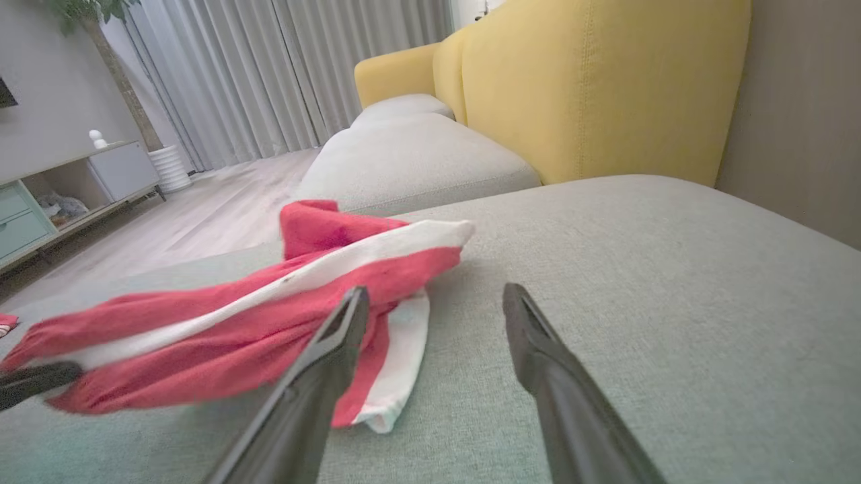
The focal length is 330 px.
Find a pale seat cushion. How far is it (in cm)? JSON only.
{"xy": [411, 163], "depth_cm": 73.1}
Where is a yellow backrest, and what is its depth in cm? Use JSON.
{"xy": [599, 78], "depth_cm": 52.8}
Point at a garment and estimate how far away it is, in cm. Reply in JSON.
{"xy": [180, 347], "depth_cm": 16.8}
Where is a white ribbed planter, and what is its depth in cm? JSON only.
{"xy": [165, 158], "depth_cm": 278.8}
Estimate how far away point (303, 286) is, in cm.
19.1
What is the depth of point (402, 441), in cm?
18.0
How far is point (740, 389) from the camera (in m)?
0.17
